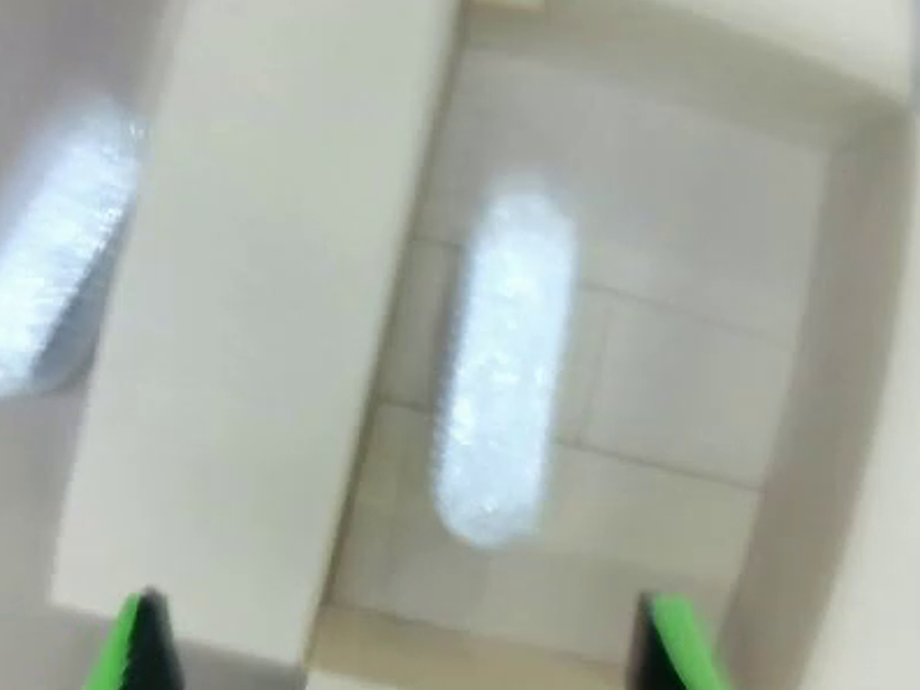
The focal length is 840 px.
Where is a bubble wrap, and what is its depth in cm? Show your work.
Pixel: (510, 327)
Edge pixels: (479, 545), (528, 187)
Apparent span = sqrt((528 - 479)^2 + (545 - 187)^2) = 361 px
Actual span ≈ 17.5 cm
Depth = focal length * actual span / apparent span = 840 * 17.5 / 361 = 40.7 cm
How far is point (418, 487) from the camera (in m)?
0.480
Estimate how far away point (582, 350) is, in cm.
47.0
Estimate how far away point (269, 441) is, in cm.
37.0
